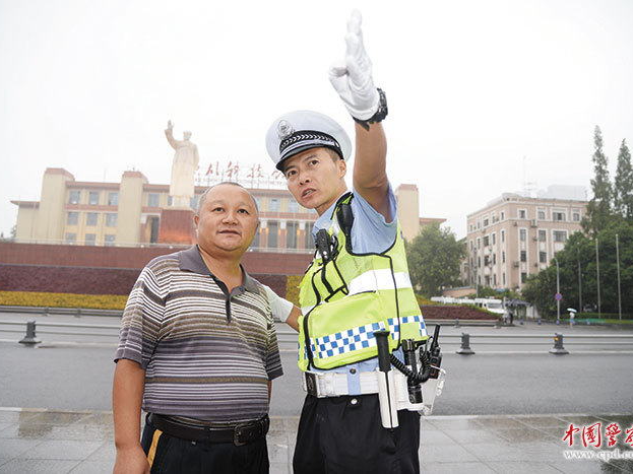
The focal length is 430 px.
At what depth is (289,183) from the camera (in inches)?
84.6

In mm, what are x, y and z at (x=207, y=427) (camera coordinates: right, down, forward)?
(-482, 849, 1944)

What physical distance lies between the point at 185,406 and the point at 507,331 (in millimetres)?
24539

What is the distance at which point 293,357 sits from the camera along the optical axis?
11.2m

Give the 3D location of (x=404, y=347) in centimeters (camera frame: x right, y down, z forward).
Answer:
(36, 45, 177)

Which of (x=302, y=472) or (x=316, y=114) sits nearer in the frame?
(x=302, y=472)

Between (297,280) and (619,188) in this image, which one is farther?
(619,188)

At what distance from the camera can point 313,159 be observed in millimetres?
2024

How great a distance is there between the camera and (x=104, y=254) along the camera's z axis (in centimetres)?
3171

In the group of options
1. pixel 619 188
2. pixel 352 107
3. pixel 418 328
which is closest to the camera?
pixel 352 107

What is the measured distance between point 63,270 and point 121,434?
33388 mm

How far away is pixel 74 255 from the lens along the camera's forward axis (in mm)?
31885

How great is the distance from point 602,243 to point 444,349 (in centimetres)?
3596

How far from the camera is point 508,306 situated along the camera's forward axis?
135 ft

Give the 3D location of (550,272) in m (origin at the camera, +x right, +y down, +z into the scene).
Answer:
(22.85, 3.47, 41.88)

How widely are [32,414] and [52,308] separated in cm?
2206

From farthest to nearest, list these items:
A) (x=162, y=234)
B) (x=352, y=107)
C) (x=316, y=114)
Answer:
(x=162, y=234), (x=316, y=114), (x=352, y=107)

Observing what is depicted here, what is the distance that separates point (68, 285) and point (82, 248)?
156 inches

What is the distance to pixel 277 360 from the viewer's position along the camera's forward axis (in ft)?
8.01

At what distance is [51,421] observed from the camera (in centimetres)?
527

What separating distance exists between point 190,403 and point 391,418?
88cm

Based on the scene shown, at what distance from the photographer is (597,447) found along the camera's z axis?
15.5ft

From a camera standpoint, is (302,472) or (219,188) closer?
(302,472)
